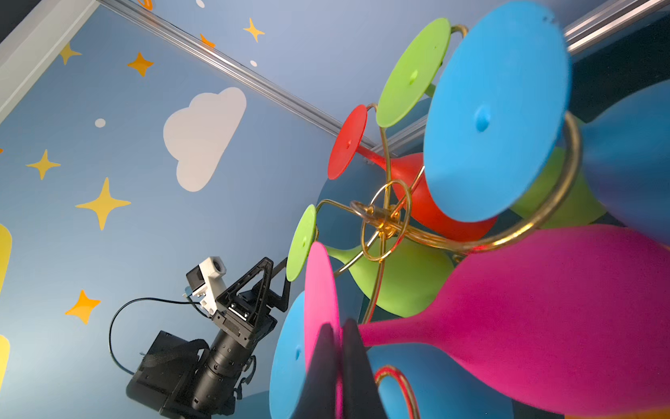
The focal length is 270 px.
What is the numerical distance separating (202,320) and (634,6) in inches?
36.75

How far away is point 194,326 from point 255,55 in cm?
66.1

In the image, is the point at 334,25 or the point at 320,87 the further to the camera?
the point at 320,87

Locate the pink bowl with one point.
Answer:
(569, 314)

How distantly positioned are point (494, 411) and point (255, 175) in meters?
0.695

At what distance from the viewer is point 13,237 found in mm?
565

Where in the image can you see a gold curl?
(413, 401)

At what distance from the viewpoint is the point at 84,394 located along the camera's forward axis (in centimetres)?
59.8

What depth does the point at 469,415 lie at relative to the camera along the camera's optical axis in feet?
0.664

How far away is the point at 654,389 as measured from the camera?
109 millimetres

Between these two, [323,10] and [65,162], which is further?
[65,162]

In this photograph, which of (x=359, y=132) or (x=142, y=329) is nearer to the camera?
(x=359, y=132)

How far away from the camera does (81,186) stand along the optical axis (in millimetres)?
613

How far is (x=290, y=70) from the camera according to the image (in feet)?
2.298

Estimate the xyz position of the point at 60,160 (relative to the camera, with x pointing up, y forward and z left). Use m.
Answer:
(0.105, 0.601, 0.623)

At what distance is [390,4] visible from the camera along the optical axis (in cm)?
45.5

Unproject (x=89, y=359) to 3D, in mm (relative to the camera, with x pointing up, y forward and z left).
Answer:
(-291, 603, 518)

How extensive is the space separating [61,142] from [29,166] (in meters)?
0.072

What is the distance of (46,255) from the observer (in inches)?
23.00
